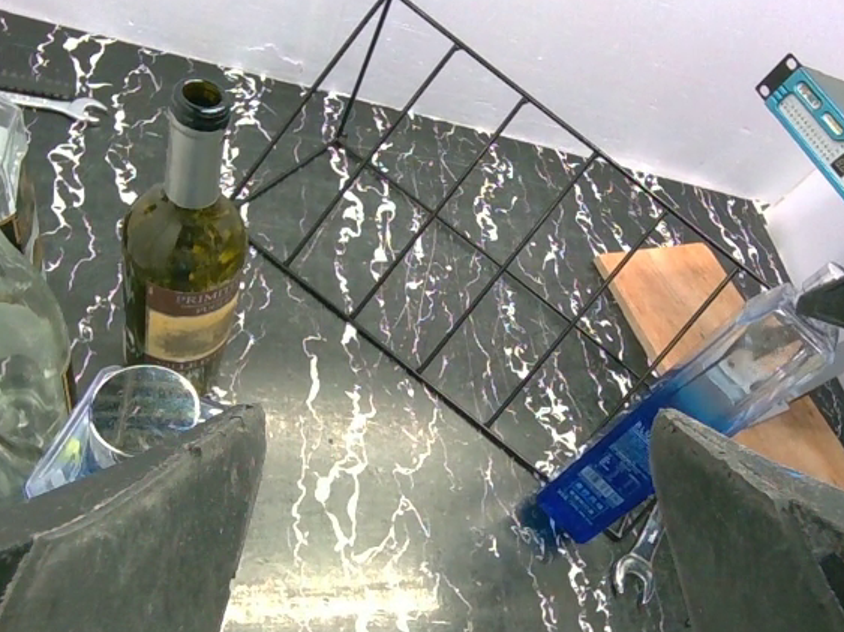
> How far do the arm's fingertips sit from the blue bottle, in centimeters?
35.3 cm
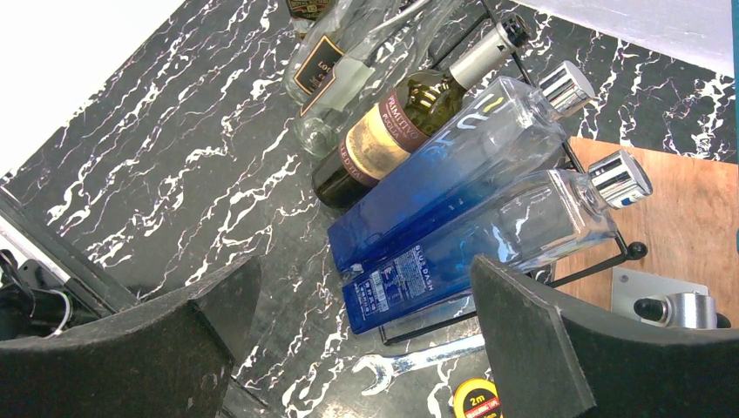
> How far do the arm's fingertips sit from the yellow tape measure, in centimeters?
33.3 cm
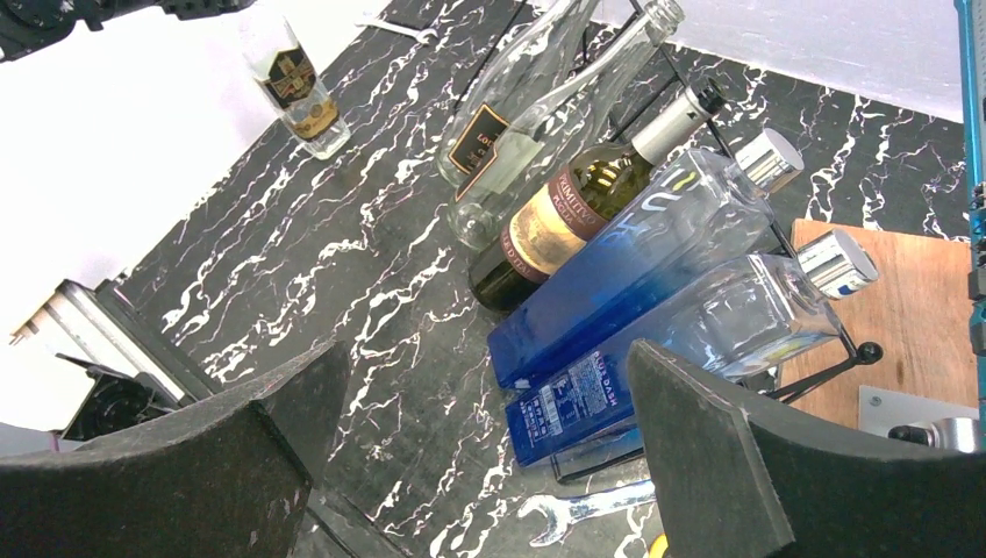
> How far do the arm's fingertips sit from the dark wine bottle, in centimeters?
30.0 cm
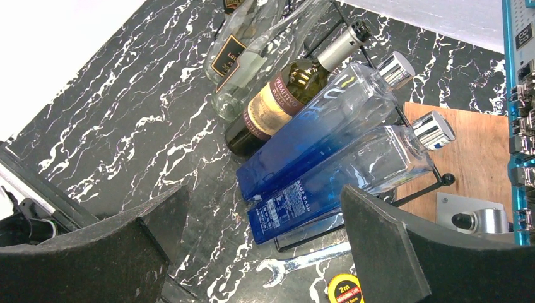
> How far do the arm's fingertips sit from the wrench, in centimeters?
34.8 cm
